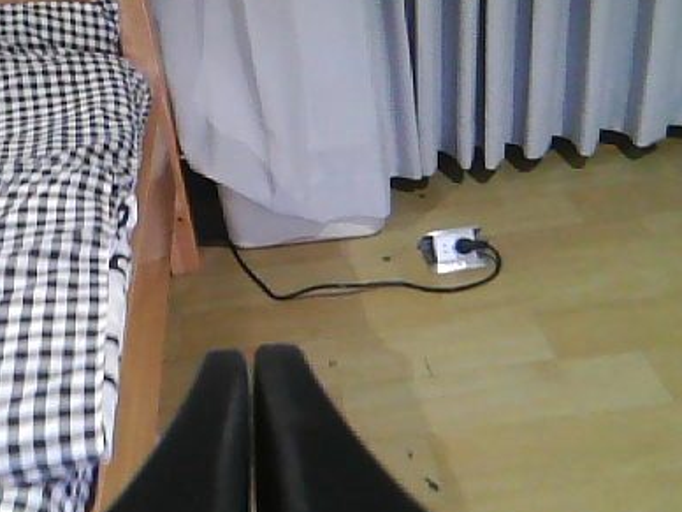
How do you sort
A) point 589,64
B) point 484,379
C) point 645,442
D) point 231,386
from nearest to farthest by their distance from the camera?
point 231,386 → point 645,442 → point 484,379 → point 589,64

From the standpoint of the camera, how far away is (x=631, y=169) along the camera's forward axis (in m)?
1.993

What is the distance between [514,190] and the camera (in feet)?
6.433

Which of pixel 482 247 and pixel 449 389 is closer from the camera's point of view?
pixel 449 389

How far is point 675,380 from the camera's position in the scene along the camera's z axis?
146.2cm

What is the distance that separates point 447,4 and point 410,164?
0.348m

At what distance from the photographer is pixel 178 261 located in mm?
1760

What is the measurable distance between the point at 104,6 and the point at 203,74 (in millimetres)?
241

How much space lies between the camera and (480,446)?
1375mm

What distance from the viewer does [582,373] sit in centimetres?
148.6

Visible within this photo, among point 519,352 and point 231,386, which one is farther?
point 519,352

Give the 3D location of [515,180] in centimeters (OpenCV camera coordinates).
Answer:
(38.6, -17.0, 199.6)

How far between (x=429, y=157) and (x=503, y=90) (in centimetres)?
20.8

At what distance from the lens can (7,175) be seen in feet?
3.264

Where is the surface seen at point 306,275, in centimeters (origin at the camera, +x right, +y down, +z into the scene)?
(-6.8, 3.9, 175.4)

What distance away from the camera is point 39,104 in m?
1.255

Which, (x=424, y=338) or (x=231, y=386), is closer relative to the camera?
(x=231, y=386)

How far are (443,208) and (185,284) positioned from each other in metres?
0.581

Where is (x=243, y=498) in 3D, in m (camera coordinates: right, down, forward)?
(-0.009, 0.023, 0.086)

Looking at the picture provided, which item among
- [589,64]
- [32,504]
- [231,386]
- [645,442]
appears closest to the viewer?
[231,386]

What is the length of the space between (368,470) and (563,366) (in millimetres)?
1468

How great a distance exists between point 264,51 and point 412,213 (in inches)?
20.74

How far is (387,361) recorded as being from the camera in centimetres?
153.7
